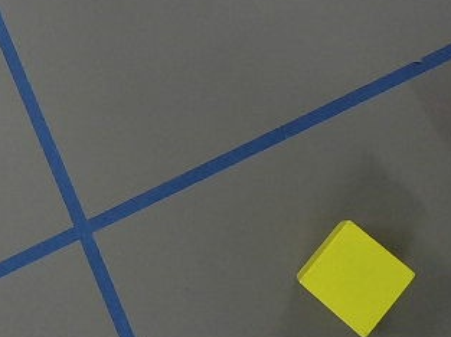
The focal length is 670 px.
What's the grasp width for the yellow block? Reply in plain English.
Best guess: 5.2 centimetres.
